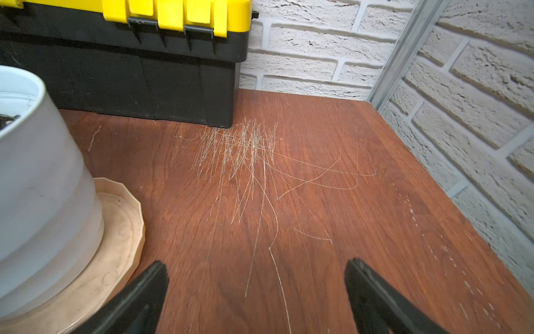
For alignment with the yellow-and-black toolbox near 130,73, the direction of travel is left.
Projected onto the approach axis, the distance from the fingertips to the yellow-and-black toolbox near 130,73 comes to 9 inches.
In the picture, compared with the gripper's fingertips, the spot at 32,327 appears lower.
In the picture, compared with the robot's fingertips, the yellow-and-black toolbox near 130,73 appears higher.
